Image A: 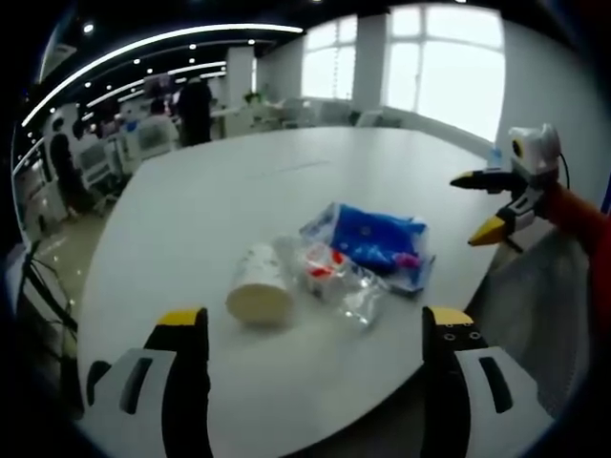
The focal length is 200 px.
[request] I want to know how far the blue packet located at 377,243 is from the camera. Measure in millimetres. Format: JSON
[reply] {"answer_mm": 280}
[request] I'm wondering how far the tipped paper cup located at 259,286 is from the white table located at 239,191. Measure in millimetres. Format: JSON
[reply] {"answer_mm": 350}
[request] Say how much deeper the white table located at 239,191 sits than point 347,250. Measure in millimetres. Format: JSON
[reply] {"answer_mm": 201}
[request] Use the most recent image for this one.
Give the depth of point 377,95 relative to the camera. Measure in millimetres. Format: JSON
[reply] {"answer_mm": 2507}
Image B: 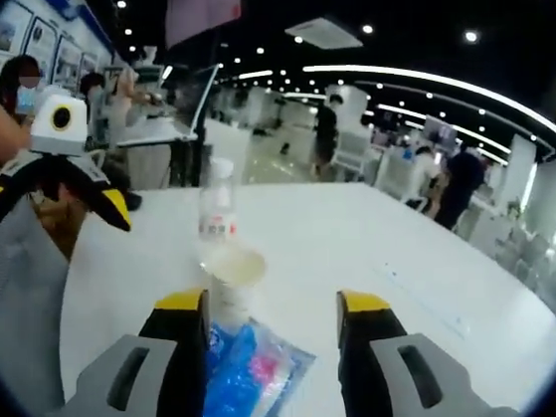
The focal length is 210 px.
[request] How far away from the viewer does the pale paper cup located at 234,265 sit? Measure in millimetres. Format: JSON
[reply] {"answer_mm": 242}
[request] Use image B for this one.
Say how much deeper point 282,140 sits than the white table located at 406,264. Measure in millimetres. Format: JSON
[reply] {"answer_mm": 4603}
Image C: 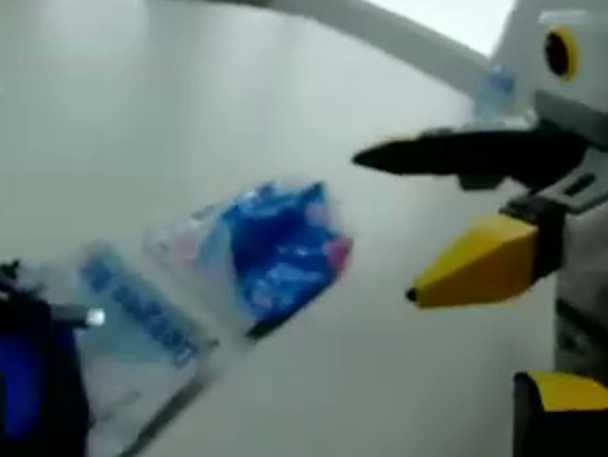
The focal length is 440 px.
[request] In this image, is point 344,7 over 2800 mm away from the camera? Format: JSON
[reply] {"answer": false}
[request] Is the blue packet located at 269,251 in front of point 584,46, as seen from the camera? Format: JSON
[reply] {"answer": false}
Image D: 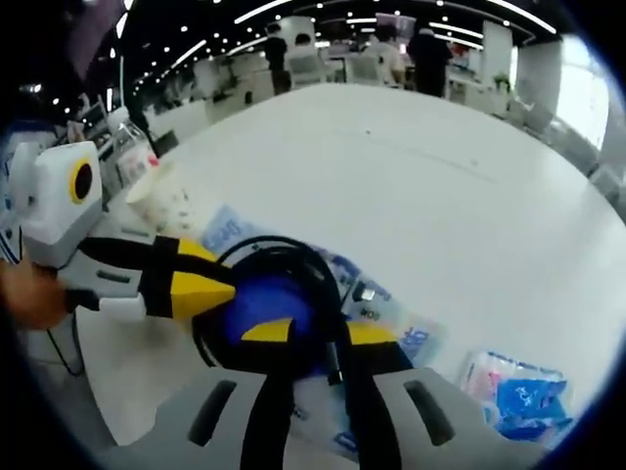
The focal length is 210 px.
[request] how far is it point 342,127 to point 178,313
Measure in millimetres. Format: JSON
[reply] {"answer_mm": 402}
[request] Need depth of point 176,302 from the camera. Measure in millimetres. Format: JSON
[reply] {"answer_mm": 100}
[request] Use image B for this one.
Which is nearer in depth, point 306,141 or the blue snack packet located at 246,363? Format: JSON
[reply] {"answer": "blue snack packet located at 246,363"}
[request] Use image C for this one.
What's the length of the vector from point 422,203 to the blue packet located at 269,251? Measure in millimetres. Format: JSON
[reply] {"answer_mm": 275}
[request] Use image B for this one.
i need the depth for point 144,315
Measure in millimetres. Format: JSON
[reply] {"answer_mm": 210}
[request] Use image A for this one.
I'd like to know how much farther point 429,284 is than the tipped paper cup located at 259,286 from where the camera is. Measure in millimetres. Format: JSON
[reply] {"answer_mm": 81}
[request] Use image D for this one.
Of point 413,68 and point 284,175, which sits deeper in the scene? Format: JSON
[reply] {"answer": "point 413,68"}
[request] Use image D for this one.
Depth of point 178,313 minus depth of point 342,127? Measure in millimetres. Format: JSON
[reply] {"answer_mm": -274}
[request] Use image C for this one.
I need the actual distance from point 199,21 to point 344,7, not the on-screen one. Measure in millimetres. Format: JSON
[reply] {"answer_mm": 1492}
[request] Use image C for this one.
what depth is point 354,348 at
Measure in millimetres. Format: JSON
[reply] {"answer_mm": 280}
